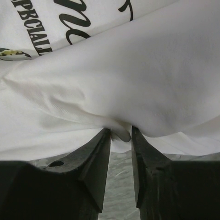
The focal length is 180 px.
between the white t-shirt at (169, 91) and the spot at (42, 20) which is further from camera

the white t-shirt at (169, 91)

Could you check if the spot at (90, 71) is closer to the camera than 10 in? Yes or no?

yes

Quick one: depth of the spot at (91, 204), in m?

approximately 0.083 m

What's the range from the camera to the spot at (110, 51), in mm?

approximately 121 mm

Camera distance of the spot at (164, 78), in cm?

approximately 13.0 cm

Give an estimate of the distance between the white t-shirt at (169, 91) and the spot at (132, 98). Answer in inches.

approximately 1.2 in

